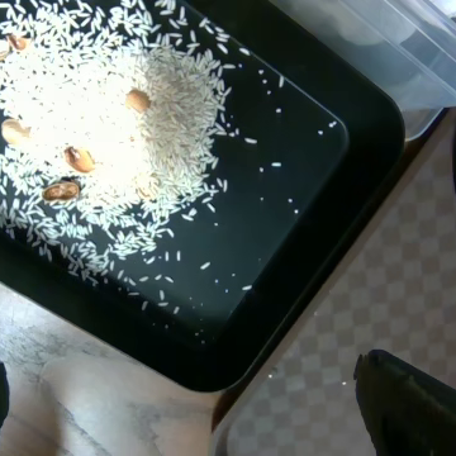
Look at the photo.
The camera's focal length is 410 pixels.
[request] Looking down from my wrist, is the black tray at pixel (279, 246) off to my left?
[reply] no
[request] How far forward, along the gripper's axis, is the black tray at pixel (279, 246) from the tips of the jaws (inches)? A rough figure will do. Answer in a sentence.
[reply] Counting only the direction the gripper points, the black tray at pixel (279, 246) is ahead of the jaw tips by 6 in.
